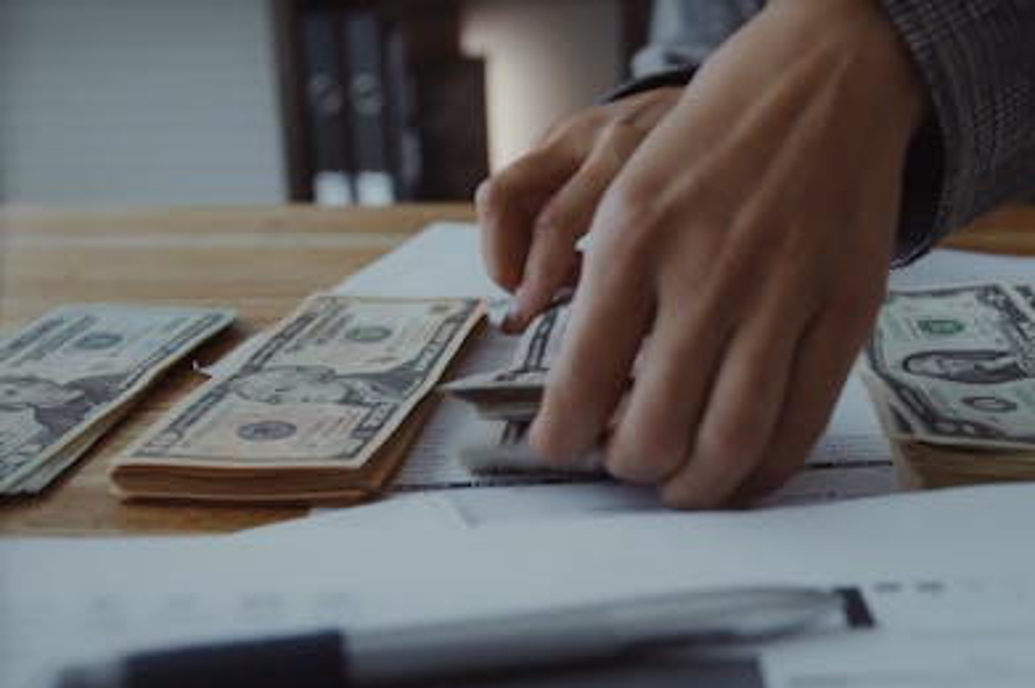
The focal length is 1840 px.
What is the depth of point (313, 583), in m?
0.40
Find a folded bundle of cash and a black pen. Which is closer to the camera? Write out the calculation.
Folded bundle of cash: at (305, 406), depth ≈ 49.2 cm
Black pen: at (432, 652), depth ≈ 37.0 cm
Comparison: 37.0 < 49.2
Closer: black pen
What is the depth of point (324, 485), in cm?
45.4
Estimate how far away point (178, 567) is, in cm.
40.8
